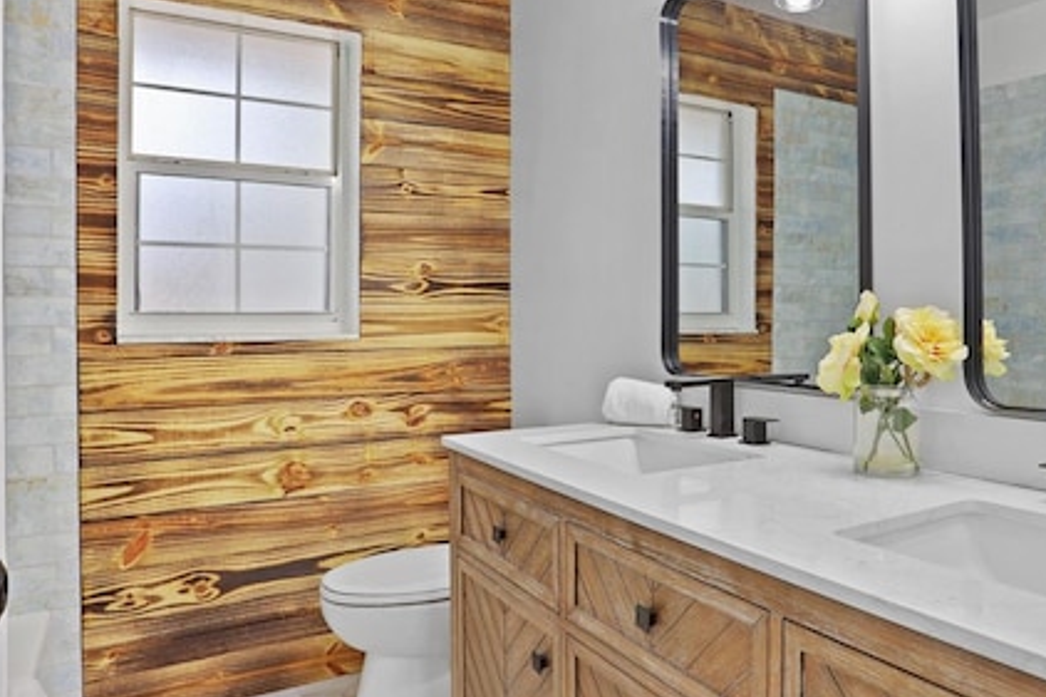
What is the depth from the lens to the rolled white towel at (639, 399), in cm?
219.3
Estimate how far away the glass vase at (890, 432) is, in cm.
150.6
